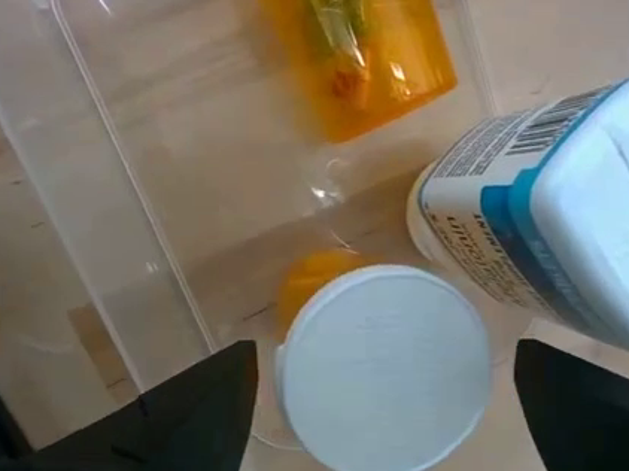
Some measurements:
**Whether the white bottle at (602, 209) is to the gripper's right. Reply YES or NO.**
YES

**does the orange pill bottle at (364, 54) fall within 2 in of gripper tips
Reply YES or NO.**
NO

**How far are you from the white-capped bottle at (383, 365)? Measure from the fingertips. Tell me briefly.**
The straight-line distance between the gripper tips and the white-capped bottle at (383, 365) is 0.2 in.

